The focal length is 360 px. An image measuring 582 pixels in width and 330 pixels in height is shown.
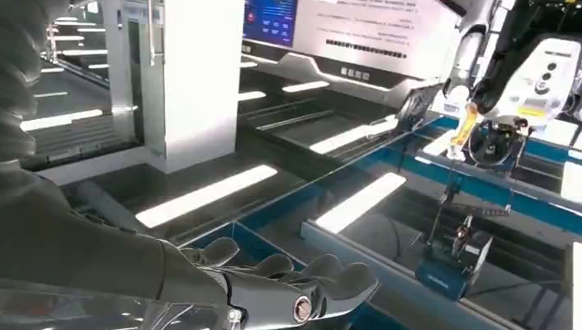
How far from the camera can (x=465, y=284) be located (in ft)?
6.238

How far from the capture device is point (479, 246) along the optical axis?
1919 mm

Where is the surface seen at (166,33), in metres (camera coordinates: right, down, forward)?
(-1.033, -1.088, 2.927)

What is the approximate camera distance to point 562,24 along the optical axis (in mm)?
1511

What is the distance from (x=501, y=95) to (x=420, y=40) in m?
5.516

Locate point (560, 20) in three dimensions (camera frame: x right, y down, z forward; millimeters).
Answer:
(1106, -594, 1511)

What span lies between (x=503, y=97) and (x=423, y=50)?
5487mm

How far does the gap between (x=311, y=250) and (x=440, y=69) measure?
16.527 ft

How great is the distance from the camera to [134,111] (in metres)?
3.646

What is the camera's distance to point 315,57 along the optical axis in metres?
7.944

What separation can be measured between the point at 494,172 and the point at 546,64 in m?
2.957

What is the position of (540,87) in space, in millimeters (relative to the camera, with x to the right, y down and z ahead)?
(1060, -330, 1554)

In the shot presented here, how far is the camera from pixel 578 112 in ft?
5.497

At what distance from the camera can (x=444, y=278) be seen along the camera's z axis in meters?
1.955

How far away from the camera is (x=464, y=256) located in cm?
195.2

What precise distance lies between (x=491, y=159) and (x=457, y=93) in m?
0.461

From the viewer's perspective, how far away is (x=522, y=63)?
1532mm
